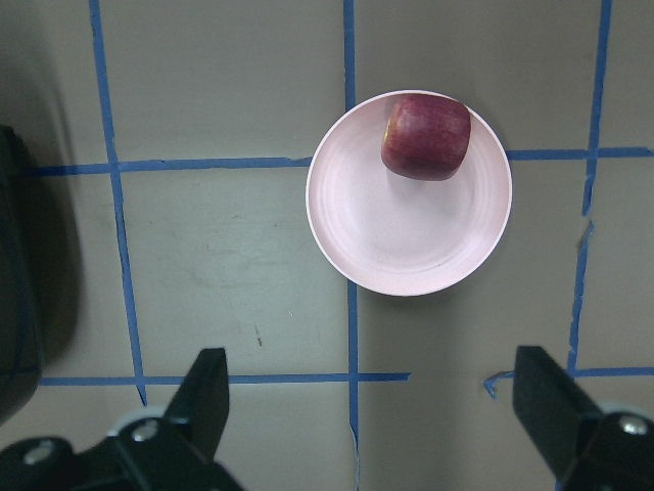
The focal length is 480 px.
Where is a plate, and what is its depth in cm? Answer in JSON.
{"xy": [409, 235], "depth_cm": 48.9}
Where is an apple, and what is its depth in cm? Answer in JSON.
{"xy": [425, 137], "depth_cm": 39.4}
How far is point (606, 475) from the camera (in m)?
0.080
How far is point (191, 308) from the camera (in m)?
0.517
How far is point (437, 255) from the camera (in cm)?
49.0
